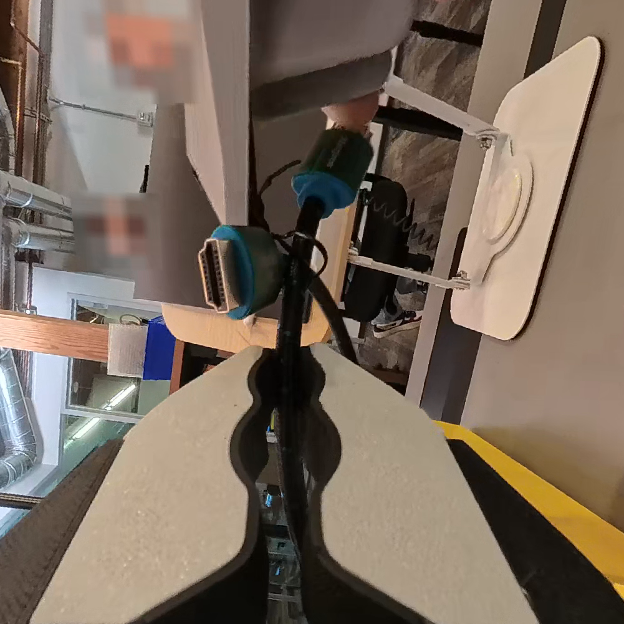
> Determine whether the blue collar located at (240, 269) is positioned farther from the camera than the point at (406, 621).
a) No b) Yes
b
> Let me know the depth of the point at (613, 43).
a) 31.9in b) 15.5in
b
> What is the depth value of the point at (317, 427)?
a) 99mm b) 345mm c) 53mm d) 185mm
a
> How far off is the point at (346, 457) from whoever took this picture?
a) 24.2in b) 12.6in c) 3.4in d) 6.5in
c
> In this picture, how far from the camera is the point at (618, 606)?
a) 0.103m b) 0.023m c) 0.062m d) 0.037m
c
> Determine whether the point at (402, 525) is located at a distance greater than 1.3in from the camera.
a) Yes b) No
a
